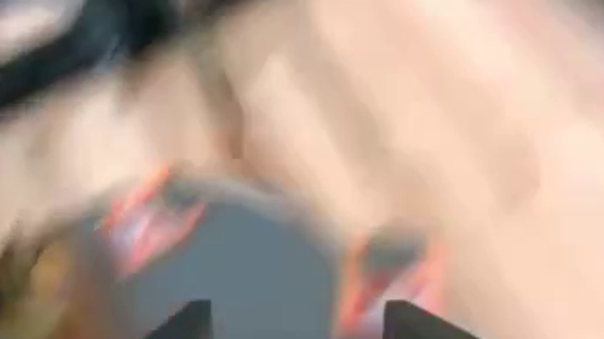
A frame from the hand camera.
**Range to pixel x=324, y=27? (Unit: cm) Roughly is fine.**
57 centimetres

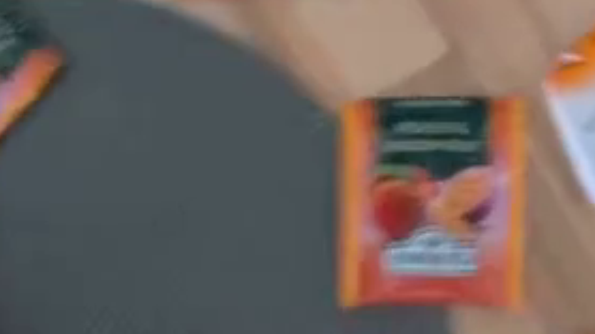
**Range to pixel x=281, y=302? (Unit: cm) Roughly is fine.**
27 centimetres

